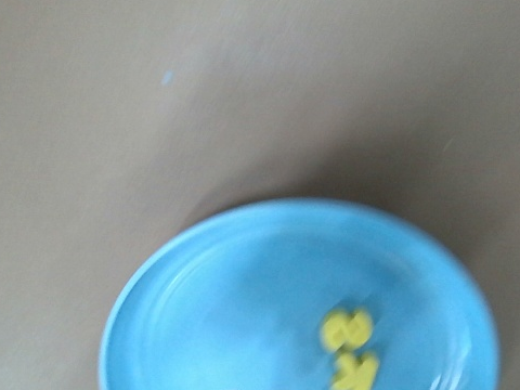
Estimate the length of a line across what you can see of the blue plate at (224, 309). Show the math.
Actual size ≈ 18.6 cm
Edge pixels: (108, 319), (496, 352)
Size in pixels = √((496 − 108)² + (352 − 319)²) = 389 px
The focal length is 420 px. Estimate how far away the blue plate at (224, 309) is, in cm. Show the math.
Depth = focal length × actual size ÷ size in pixels = 420 × 18.6 ÷ 389 = 20.1 cm
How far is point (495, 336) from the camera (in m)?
0.226
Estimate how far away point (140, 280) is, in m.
0.189
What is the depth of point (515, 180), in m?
0.196
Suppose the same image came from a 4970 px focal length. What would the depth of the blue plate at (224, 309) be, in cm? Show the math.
Depth = focal length × actual size ÷ size in pixels = 4970 × 18.6 ÷ 389 = 237.6 cm
